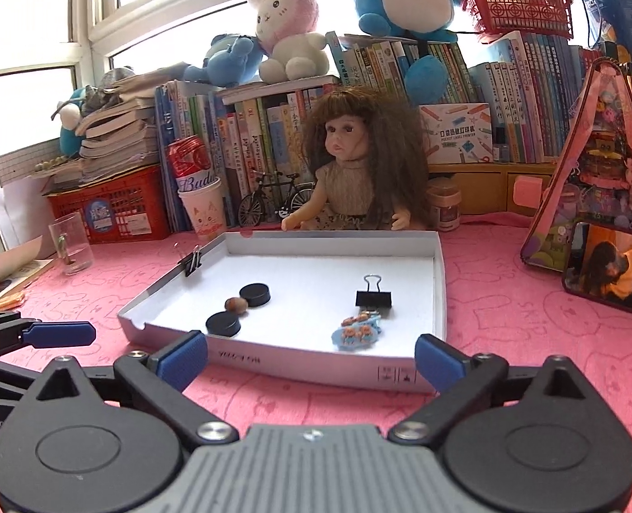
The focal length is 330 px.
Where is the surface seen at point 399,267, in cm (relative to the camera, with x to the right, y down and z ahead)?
(10.0, 1.3, 39.3)

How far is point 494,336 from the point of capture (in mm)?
259

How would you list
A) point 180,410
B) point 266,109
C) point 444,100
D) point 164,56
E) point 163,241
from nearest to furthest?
point 180,410, point 444,100, point 266,109, point 163,241, point 164,56

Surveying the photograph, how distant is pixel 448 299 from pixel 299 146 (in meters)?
0.387

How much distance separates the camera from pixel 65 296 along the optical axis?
1.418ft

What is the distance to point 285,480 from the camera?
0.044m

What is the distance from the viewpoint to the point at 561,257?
0.314m

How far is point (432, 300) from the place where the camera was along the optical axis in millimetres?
321

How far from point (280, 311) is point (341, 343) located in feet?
0.285

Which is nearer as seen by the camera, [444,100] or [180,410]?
[180,410]

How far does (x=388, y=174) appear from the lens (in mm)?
426

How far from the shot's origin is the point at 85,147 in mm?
579

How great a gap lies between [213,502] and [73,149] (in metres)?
0.871

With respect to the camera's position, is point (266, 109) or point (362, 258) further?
point (266, 109)

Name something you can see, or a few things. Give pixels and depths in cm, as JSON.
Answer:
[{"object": "tray", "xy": [318, 366], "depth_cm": 23.1}]

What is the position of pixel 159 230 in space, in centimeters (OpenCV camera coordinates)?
(-31.5, -5.3, 62.9)

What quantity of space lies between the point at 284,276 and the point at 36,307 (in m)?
0.421

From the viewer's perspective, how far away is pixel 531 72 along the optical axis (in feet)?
1.374
